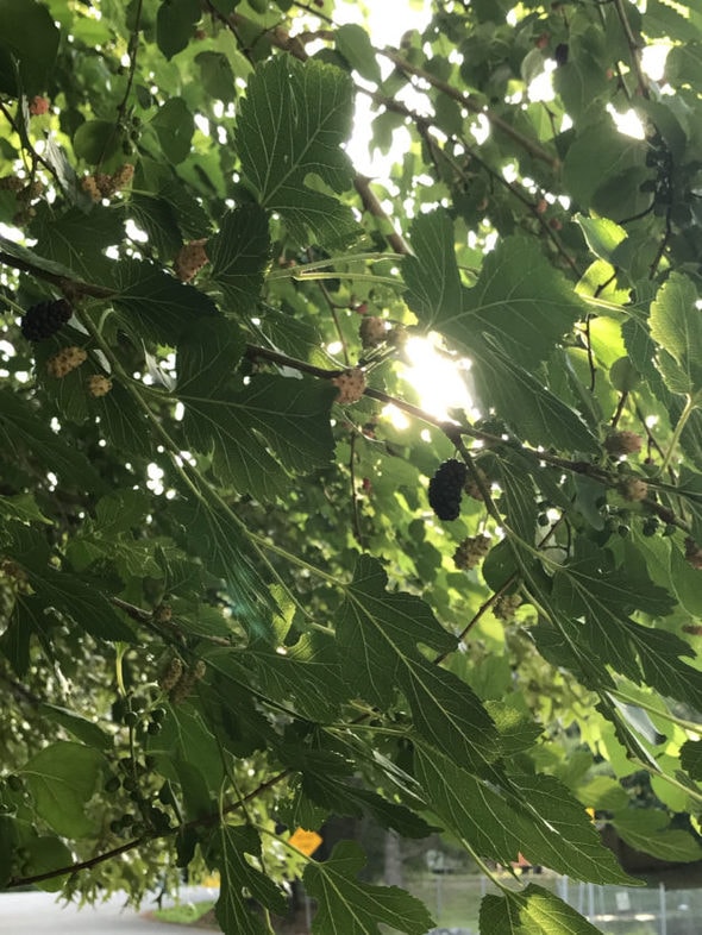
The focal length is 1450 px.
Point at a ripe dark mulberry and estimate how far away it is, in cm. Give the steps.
Position in the image: (447, 489)
Edges: (442, 519), (453, 458)
Apparent span = √((453 − 442)² + (519 − 458)²) = 62 px
Physical span ≈ 2.2 cm
Depth = focal length × physical span ÷ apparent span = 1450 × 2.2 ÷ 62 = 51.5 cm
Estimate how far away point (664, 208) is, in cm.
62.7
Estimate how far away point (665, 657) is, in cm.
47.2
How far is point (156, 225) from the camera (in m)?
0.531
